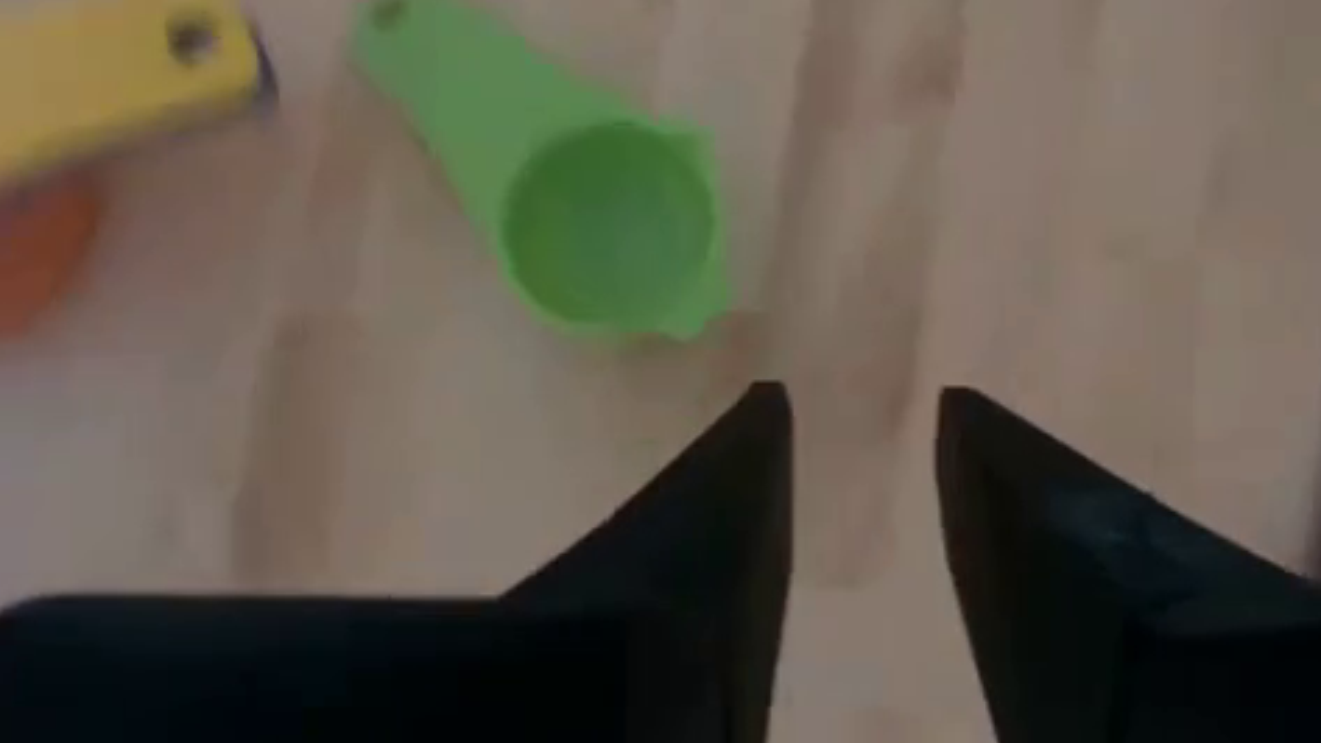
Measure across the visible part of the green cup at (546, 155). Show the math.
True size ≈ 5.3 cm
Edge pixels: (494, 249), (588, 81)
Size in pixels = √((588 − 494)² + (249 − 81)²) = 193 px
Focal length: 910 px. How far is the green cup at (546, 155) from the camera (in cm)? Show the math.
Depth = focal length × true size / size in pixels = 910 × 5.3 / 193 = 25.0 cm
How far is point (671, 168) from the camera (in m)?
0.254
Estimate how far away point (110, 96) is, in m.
0.198
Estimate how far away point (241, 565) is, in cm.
25.2
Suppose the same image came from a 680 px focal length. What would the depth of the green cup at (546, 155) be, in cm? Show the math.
Depth = focal length × true size / size in pixels = 680 × 5.3 / 193 = 18.7 cm
